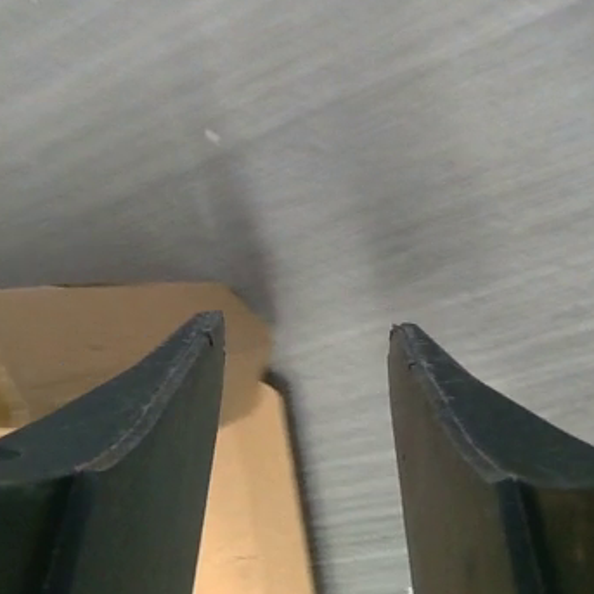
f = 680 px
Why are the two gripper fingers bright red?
The gripper fingers aren't bright red; they are dark grey or black.
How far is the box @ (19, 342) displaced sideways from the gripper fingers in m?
0.067 to the left
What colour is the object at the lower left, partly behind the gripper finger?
Tan or light brown
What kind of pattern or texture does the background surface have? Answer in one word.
Streaked
